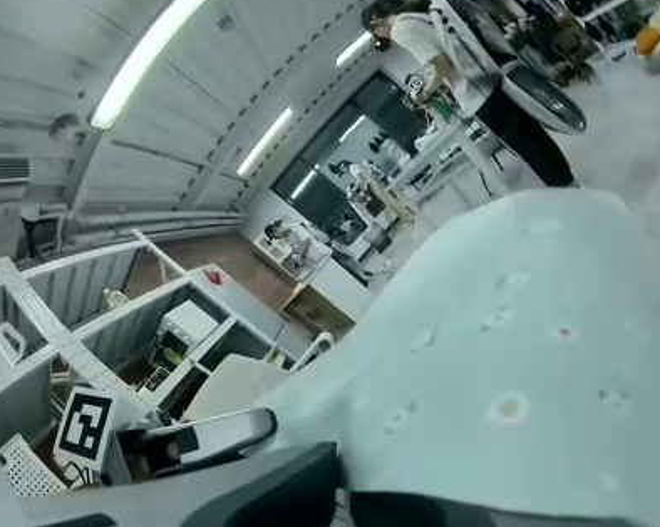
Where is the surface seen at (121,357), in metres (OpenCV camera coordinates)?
(-1.349, 0.530, 1.284)

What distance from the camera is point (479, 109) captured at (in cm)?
105.6

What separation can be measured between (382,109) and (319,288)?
4106 mm

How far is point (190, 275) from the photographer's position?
5.492 feet

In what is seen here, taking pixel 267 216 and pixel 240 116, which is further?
pixel 267 216

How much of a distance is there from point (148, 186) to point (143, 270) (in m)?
1.034

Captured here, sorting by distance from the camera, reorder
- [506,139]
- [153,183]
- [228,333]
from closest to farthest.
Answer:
[506,139], [228,333], [153,183]

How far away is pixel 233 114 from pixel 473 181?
3.094m

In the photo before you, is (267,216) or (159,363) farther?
(267,216)

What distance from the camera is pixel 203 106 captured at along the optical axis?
257.8 cm

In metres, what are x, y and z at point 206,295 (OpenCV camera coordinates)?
(-0.858, 0.197, 1.661)

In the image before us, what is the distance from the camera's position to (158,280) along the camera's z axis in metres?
2.438

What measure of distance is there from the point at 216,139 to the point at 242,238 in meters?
2.261

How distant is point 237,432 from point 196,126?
11.341 feet

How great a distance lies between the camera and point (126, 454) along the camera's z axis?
0.400ft

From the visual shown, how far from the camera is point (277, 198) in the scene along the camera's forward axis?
16.308ft

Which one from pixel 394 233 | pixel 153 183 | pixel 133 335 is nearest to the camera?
pixel 133 335

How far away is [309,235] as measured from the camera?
3.239 meters

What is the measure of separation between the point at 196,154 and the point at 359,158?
2.956 m

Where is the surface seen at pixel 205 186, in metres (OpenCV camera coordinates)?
(-1.788, -1.159, 3.515)

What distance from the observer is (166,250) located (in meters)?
3.027

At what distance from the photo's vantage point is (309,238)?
3.220 metres

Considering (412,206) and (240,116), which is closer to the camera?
(412,206)
